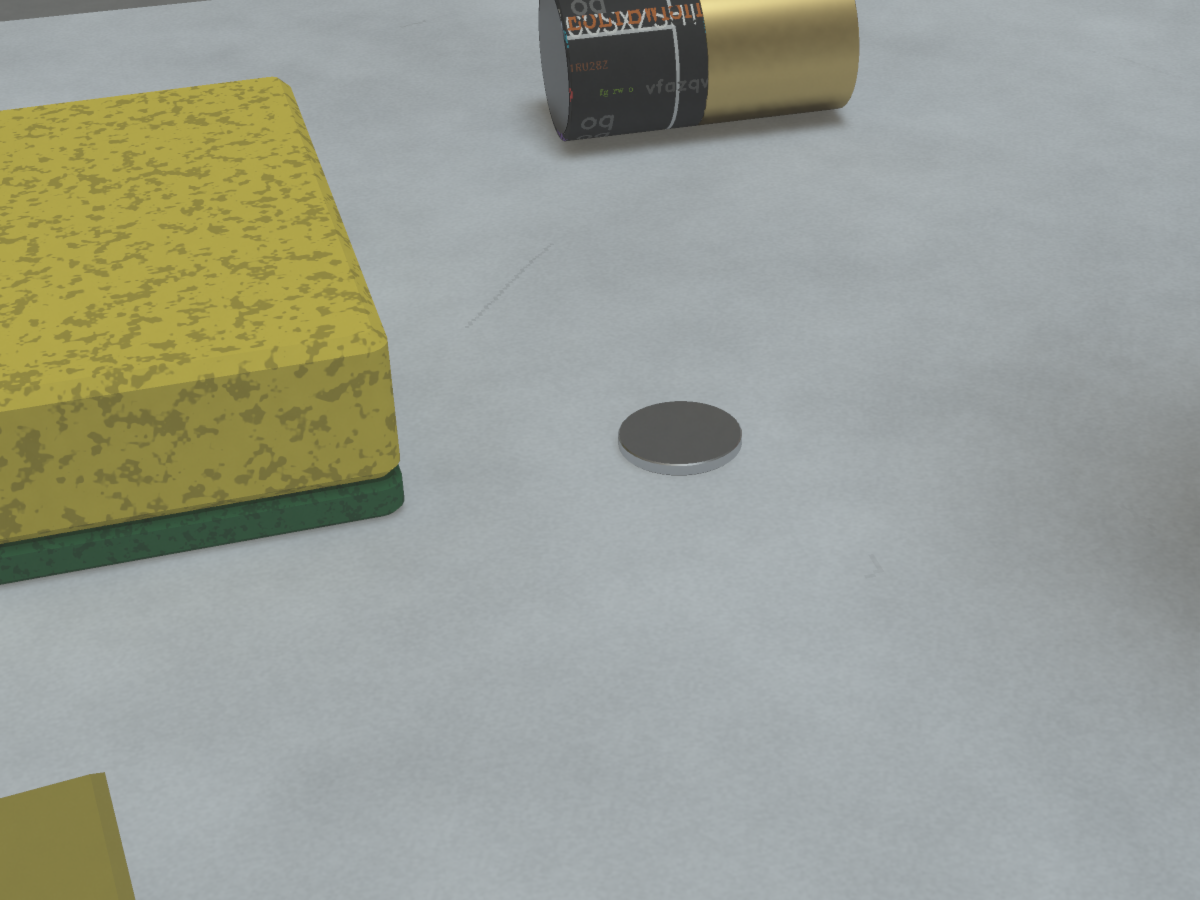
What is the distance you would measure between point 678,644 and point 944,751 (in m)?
0.038

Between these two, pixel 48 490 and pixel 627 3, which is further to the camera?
pixel 627 3

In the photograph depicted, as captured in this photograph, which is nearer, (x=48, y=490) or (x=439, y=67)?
(x=48, y=490)

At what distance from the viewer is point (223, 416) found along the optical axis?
0.810 feet

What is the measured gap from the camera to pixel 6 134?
1.037 feet

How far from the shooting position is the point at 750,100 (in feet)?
1.228

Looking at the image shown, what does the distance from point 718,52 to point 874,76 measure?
0.057 metres

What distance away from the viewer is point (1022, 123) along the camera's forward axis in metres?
0.382

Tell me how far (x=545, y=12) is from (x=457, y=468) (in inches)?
5.48

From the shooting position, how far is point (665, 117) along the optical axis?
373mm

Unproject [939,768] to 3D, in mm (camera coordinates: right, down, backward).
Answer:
(40, 38, -214)

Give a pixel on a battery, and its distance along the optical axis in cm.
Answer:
(692,61), 36.5 cm

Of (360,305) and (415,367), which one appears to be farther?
(415,367)

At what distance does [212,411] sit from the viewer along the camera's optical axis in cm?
24.6

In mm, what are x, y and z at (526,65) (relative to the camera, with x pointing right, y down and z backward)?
(-17, -89, -422)

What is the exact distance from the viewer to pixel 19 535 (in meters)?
0.248

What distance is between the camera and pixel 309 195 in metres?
0.289

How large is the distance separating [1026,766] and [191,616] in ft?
0.363
